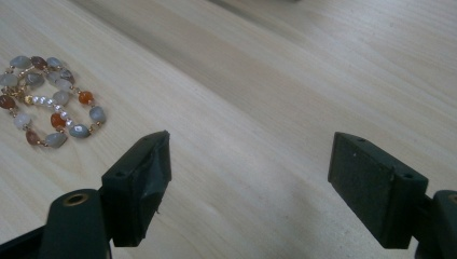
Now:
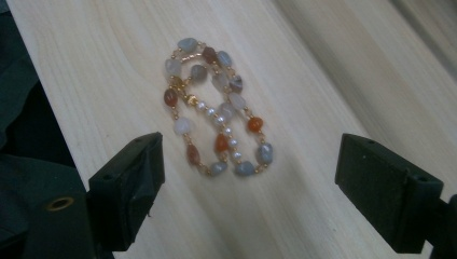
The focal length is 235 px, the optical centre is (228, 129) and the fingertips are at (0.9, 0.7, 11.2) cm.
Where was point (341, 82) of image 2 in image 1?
[158, 49]
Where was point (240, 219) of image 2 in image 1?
[84, 173]
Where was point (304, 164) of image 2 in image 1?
[136, 112]
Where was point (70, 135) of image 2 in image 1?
out of view
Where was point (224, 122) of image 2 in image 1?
[55, 103]
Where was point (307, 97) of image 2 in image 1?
[132, 67]
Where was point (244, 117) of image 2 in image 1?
[75, 95]
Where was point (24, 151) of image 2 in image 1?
out of view
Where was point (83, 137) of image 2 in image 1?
out of view
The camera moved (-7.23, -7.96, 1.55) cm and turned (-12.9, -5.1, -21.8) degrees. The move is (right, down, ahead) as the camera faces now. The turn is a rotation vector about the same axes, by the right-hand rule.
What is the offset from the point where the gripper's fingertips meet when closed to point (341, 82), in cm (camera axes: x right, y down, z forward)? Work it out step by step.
Same point in image 1: (158, 49)
Lens distortion: small
Without the rotation = (158, 49) rotated by (12.9, 5.1, 21.8) degrees = (221, -32)
Parallax in x = 221 - 341 = -120 px
Pixels from centre = 221 - 228 = -7 px
Depth = (focal length * move right - pixels from centre * move ahead) / parallax = (235 * (-7.23) - (-7) * 1.55) / (-120) = (-1699.05 - (-10.85)) / (-120) = -1688.2 / (-120) = 14.1 cm
Right of the camera = (x - centre x) * depth / focal length = (341 - 228) * 14.1 / 235 = 6.8 cm
Down from the camera = (y - centre y) * depth / focal length = (82 - 129) * 14.1 / 235 = -2.8 cm
Offset = (right, down, depth) - fingertips = (6.8, -2.8, 14.1) - (0.9, 0.7, 11.2) = (5.9, -3.5, 2.9) cm
Would the fingertips close on that exact spot? no
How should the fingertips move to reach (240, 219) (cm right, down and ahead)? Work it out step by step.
Same point in image 1: (84, 173)
Lens distortion: small
Without the rotation = (84, 173) rotated by (12.9, 5.1, 21.8) degrees = (114, 70)
Parallax in y = 70 - 219 = -149 px
Pixels from centre = 70 - 129 = -59 px
Depth = (focal length * move down - pixels from centre * move ahead) / parallax = (235 * (-7.96) - (-59) * 1.55) / (-149) = (-1870.6 - (-91.45)) / (-149) = -1779.15 / (-149) = 11.9 cm
Right of the camera = (x - centre x) * depth / focal length = (240 - 228) * 11.9 / 235 = 0.6 cm
Down from the camera = (y - centre y) * depth / focal length = (219 - 129) * 11.9 / 235 = 4.6 cm
Offset = (right, down, depth) - fingertips = (0.6, 4.6, 11.9) - (0.9, 0.7, 11.2) = (-0.3, 3.9, 0.7) cm
Would the fingertips close on that exact spot? no
